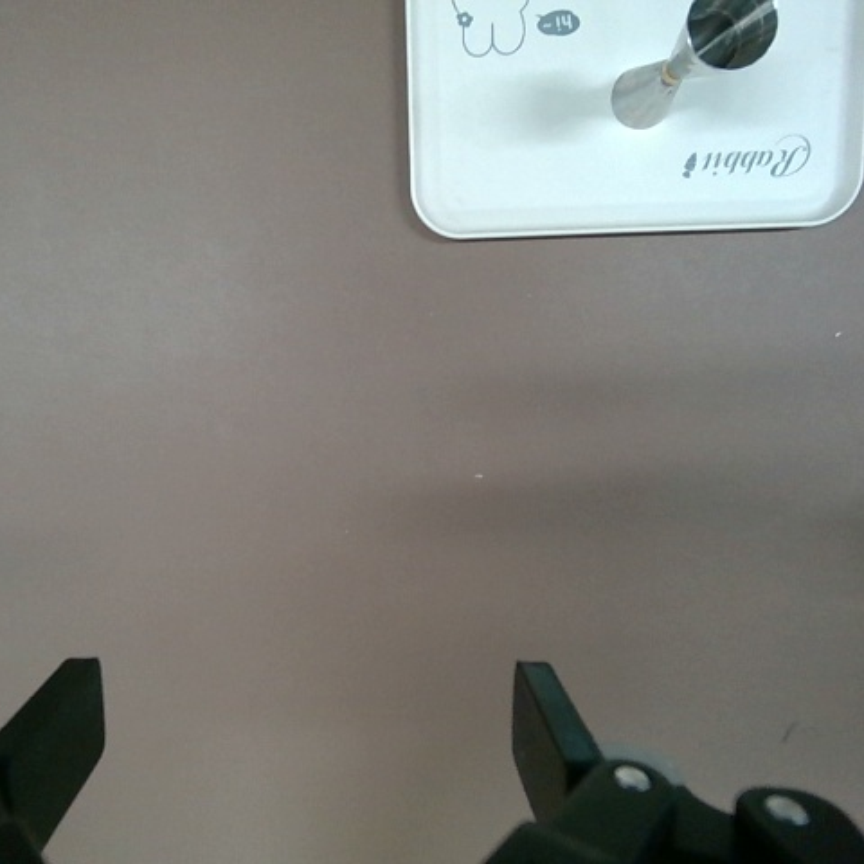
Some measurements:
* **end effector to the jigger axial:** 22 cm
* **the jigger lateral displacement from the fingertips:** 21 cm to the right
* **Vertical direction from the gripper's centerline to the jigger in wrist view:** Up
